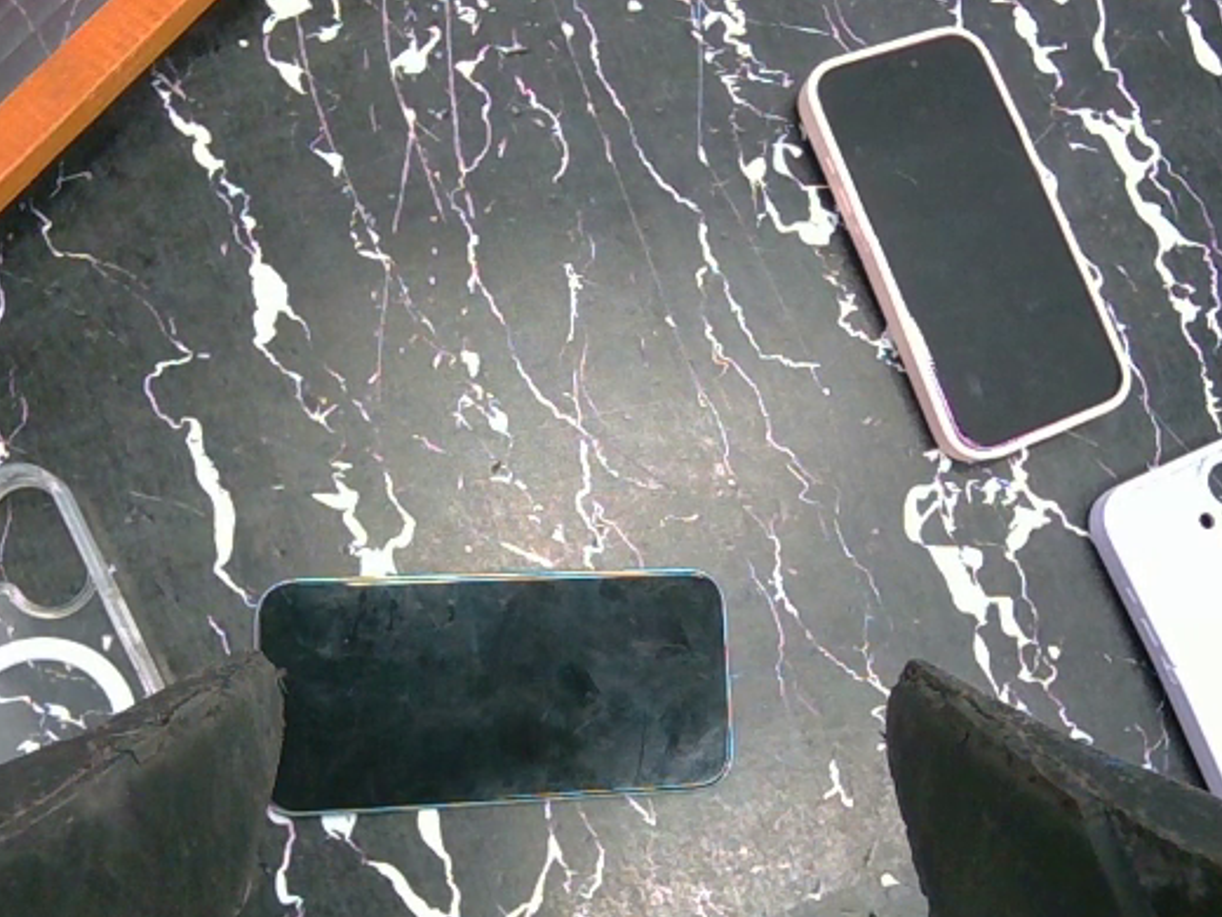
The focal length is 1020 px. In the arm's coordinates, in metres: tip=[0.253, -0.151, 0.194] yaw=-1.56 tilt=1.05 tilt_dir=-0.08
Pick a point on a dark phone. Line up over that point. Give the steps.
Dark phone: at (494, 690)
Going straight down, the gripper lands at: (505, 704)
Offset right in the image: about -0.003 m
Offset up in the image: about 0.005 m
Image right, in the arm's axes = (cos(yaw), sin(yaw)) = (cos(-1.56), sin(-1.56)) = (0.011, -1.000)
Image up, in the arm's axes = (-sin(yaw), cos(yaw)) = (1.000, 0.011)
Move = offset right * image right + offset up * image up = -0.003 * (0.011, -1.000) + 0.005 * (1.000, 0.011) = (0.005, 0.003) m
Goal = tip + move = (0.253, -0.151) + (0.005, 0.003) = (0.258, -0.148) m
Length of the move = sqrt(0.005^2 + 0.003^2) = 0.006 m
Lined up before the move (within 0.02 m)? 0.006 < 0.02, so yes
